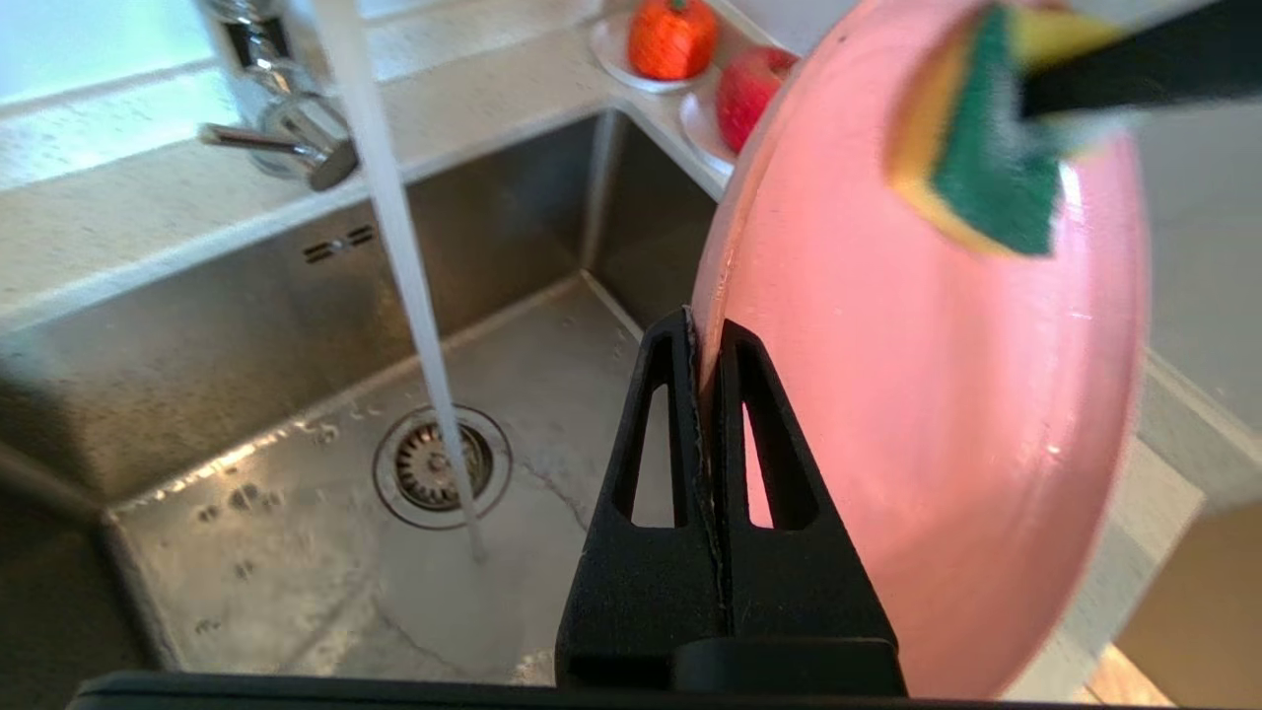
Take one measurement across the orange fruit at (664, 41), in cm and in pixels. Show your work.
Physical size: about 7.7 cm
Edges: (626, 41), (717, 41)
Size in the image = 717 - 626 = 91 px
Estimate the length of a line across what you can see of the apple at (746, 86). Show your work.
Physical size: about 7.9 cm
Edges: (718, 131), (772, 47)
Size in the image = sqrt((772 - 718)^2 + (131 - 47)^2) = 100 px
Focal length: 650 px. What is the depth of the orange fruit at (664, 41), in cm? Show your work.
Distance from the camera = focal length * physical size / size in the image = 650 * 7.7 / 91 = 55.0 cm
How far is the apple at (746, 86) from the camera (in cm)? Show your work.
Distance from the camera = focal length * physical size / size in the image = 650 * 7.9 / 100 = 51.4 cm
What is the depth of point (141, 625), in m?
0.452
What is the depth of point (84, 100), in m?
0.385
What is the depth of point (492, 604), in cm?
51.6
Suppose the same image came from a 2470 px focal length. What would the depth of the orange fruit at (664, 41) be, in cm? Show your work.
Distance from the camera = focal length * physical size / size in the image = 2470 * 7.7 / 91 = 209.0 cm
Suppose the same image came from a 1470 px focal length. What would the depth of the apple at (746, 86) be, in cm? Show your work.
Distance from the camera = focal length * physical size / size in the image = 1470 * 7.9 / 100 = 116.1 cm
